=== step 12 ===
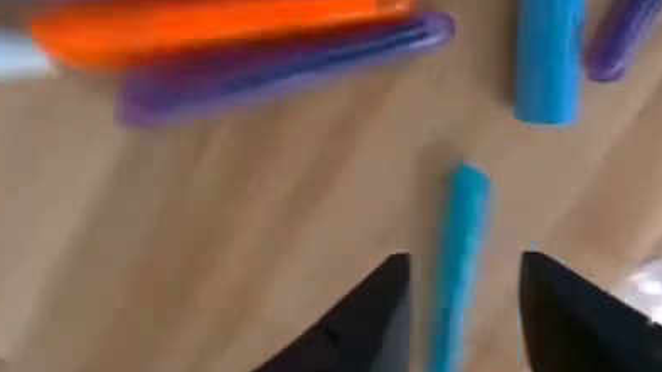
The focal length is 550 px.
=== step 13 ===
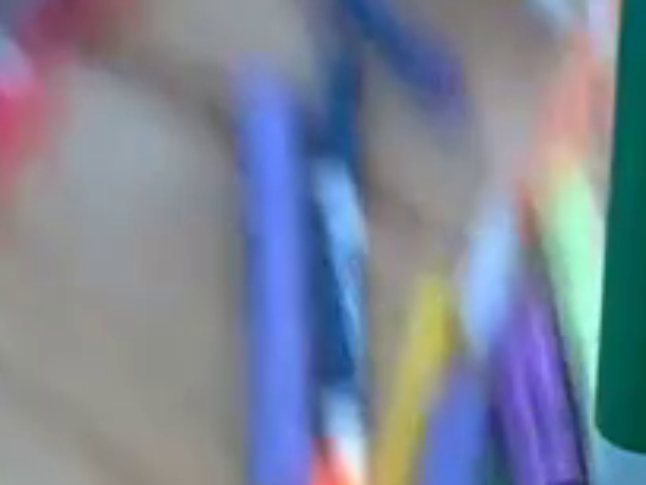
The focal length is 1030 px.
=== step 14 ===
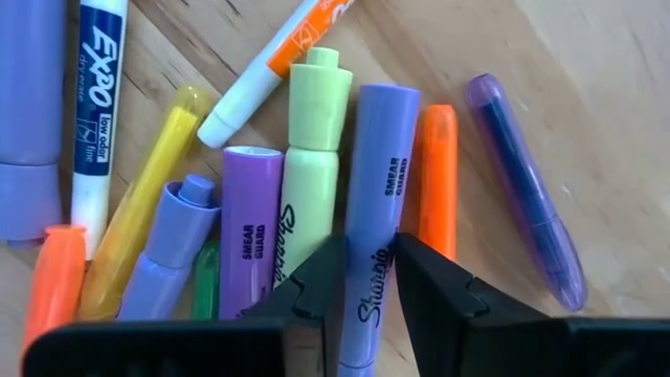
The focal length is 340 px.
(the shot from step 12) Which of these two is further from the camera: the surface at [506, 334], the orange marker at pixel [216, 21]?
The surface at [506, 334], by depth.

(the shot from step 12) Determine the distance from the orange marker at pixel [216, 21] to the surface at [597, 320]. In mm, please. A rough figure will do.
It's about 102 millimetres.

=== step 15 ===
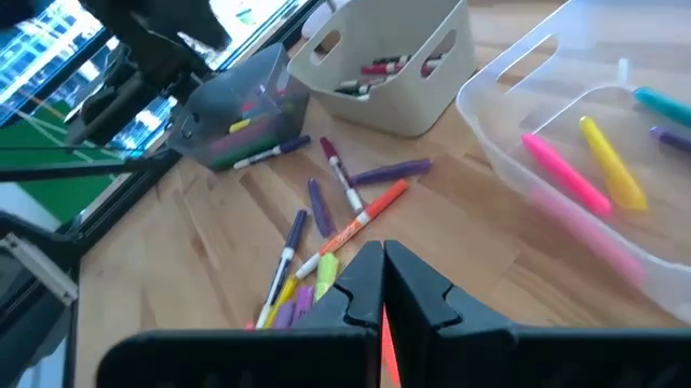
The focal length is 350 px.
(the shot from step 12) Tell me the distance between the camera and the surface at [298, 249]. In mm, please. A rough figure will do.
165 millimetres from the camera.

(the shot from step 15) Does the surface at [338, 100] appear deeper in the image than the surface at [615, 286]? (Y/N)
Y

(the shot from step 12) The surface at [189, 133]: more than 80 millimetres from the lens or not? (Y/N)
Y

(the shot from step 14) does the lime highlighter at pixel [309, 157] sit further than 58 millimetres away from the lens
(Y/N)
Y

